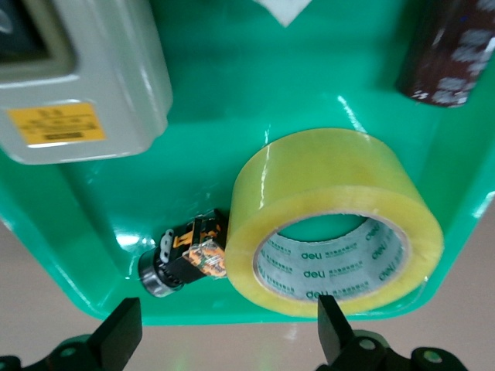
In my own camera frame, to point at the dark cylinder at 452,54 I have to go up.
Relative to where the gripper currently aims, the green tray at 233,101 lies 2 millimetres to the right and 107 millimetres up.
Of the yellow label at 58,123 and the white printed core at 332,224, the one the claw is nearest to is the white printed core.
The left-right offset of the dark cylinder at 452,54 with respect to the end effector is 87 millimetres to the right.
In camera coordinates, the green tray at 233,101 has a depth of 152 millimetres.
